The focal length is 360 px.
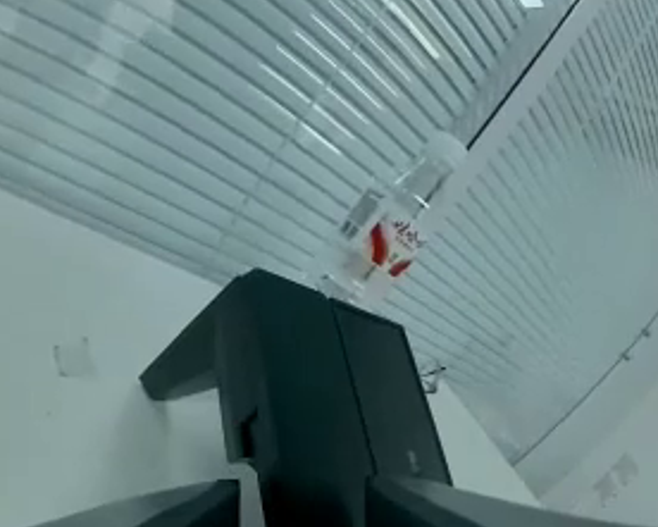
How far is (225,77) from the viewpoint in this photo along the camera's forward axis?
1.013 feet

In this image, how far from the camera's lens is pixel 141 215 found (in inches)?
13.77

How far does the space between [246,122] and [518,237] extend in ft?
1.43

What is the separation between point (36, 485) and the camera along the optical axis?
13.2cm

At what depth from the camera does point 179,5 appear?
0.862 ft

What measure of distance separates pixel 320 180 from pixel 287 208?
0.160 ft

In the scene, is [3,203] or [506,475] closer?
[3,203]

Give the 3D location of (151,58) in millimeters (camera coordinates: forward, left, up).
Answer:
(279, 152, 186)

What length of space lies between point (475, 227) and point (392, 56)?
0.26 metres

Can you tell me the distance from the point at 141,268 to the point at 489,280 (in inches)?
19.89

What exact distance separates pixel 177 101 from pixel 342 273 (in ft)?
0.72

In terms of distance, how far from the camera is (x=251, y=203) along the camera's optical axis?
1.268 feet

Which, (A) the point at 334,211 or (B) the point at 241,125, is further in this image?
(A) the point at 334,211

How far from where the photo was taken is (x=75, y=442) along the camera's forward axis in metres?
0.17

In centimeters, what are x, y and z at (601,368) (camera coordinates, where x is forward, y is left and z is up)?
(95.6, -85.6, -30.2)

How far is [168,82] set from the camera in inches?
11.59

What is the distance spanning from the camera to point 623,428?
4.388ft

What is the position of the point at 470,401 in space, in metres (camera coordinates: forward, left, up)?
(0.745, -0.322, -0.303)

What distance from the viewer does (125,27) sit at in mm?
258

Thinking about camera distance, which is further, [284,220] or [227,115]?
[284,220]

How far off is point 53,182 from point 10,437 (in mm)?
260

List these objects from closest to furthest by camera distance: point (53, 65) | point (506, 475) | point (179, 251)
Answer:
1. point (53, 65)
2. point (179, 251)
3. point (506, 475)

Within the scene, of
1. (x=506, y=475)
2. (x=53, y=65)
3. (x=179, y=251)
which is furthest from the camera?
(x=506, y=475)
